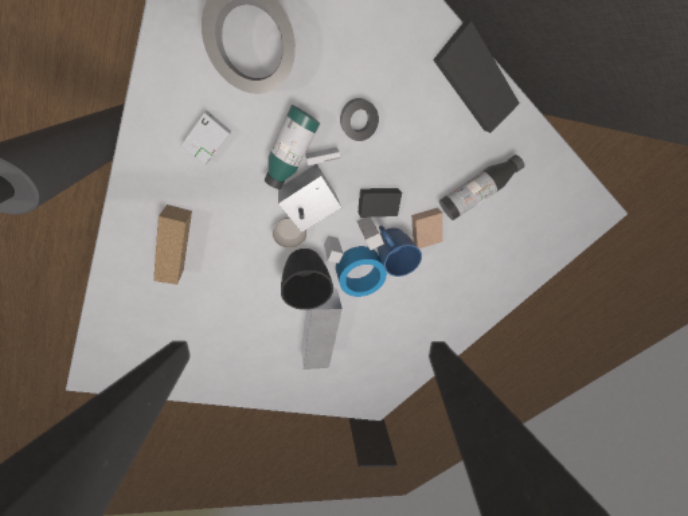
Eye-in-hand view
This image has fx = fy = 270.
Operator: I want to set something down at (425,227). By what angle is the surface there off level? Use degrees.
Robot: 0°
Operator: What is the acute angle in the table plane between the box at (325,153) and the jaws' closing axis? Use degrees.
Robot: 10°
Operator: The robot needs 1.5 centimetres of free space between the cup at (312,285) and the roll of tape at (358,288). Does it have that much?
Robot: yes
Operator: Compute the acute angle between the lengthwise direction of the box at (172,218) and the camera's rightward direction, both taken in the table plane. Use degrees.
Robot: 66°
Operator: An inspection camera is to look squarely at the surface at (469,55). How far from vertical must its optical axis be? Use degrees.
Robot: 0°
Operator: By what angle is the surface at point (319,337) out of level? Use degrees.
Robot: 0°
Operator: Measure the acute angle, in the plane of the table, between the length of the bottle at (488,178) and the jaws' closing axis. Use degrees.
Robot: 36°
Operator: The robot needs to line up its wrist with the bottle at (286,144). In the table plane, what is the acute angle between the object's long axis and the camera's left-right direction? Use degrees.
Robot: 58°
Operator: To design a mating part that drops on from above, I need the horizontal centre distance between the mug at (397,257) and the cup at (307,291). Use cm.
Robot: 19.3 centimetres
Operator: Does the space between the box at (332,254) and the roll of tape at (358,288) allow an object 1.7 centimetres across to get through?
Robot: yes
